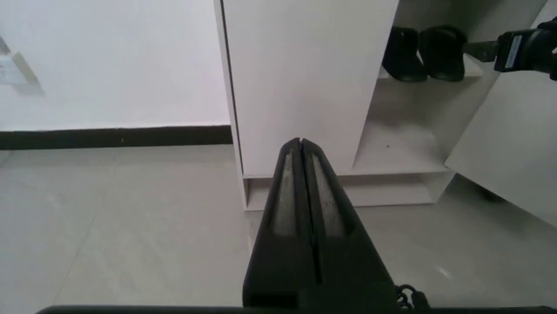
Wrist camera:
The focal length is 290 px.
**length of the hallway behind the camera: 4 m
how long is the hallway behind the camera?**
4 m

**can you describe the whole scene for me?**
a white cabinet stands against a white wall with a dark baseboard, on a pale, shiny floor. one side of the cabinet is open, with a pair of dark shoes on a shelf inside. a dark gripper points into the view from the bottom, and part of another dark device shows at the upper right.

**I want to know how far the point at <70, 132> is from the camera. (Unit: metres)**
0.637

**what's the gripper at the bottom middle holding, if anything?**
nothing, it looks empty

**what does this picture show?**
a robot's view of a white cabinet with an open door and dark shoes on a shelf inside.

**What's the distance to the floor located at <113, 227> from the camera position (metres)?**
0.543

